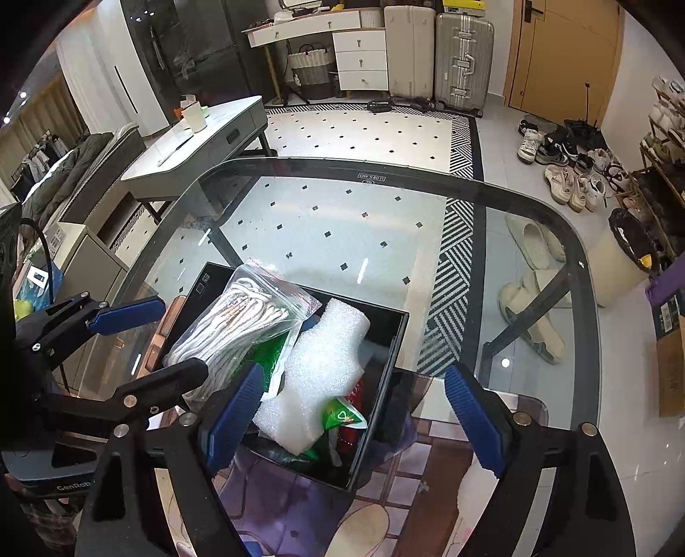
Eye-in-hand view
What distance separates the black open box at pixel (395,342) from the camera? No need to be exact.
159 millimeters
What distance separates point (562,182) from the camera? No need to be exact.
824 millimeters
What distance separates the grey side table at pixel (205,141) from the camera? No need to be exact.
721 millimeters
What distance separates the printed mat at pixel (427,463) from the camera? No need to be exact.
181 millimeters
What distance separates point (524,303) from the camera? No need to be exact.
689 millimeters
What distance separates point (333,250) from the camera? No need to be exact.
835 millimeters
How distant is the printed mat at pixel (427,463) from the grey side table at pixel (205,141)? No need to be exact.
1076 millimeters
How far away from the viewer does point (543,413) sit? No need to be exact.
184 millimeters
